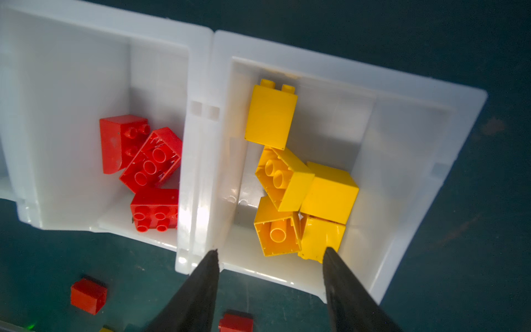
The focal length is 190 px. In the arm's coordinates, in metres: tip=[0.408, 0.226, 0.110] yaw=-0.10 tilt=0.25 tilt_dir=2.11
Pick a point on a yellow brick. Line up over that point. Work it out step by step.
Yellow brick: pixel (271, 108)
Spot straight below the gripper: (273, 212)
Error right in the image ≈ -0.003 m
Error up in the image ≈ 0.068 m
Image right, in the arm's axes = (cos(yaw), sin(yaw)) = (cos(-0.10), sin(-0.10)) = (0.995, -0.100)
Image up, in the arm's axes = (-sin(yaw), cos(yaw)) = (0.100, 0.995)
Move = error right × image right + error up × image up = -0.003 × (0.995, -0.100) + 0.068 × (0.100, 0.995) = (0.004, 0.068) m
New position = tip + move = (0.408, 0.226) + (0.004, 0.068) = (0.412, 0.294) m
Length of the move = √(0.004² + 0.068²) = 0.068 m
Lined up before the move (within 0.02 m)? 0.068 ≥ 0.02, so no
